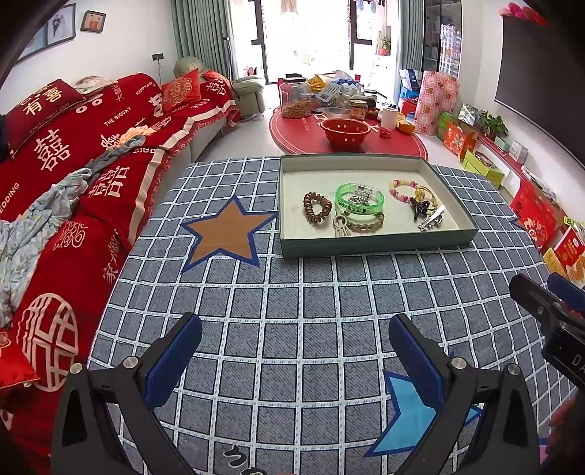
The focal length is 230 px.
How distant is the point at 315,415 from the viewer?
15.9 cm

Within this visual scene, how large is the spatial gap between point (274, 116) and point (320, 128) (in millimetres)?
334

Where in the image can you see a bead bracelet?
(402, 188)

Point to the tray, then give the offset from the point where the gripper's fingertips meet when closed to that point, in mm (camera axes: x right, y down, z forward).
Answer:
(377, 243), offset (99, -43, 128)

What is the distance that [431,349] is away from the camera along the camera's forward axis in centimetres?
7.1

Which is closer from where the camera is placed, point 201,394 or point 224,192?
point 201,394

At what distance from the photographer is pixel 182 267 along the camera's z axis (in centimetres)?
27.3

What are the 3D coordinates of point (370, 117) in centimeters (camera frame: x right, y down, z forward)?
(39.0, -68.6, 97.6)

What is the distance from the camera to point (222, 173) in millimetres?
426

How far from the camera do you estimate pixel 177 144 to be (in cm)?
103.1

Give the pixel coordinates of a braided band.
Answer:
[368,226]

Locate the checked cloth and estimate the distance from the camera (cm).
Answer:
(293,292), 24.4 cm

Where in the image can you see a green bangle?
(359, 199)

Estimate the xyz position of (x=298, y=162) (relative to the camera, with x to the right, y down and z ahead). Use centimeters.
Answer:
(0.7, -16.0, 39.2)

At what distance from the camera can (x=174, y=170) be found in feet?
3.520

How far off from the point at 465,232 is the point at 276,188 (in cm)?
31.0

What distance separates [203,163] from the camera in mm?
456

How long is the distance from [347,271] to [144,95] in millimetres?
2176

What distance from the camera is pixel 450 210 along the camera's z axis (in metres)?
0.315

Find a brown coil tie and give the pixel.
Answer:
(316, 208)

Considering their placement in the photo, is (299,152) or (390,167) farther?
(299,152)

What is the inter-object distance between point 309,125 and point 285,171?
656 mm

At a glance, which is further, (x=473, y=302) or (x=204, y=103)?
(x=204, y=103)
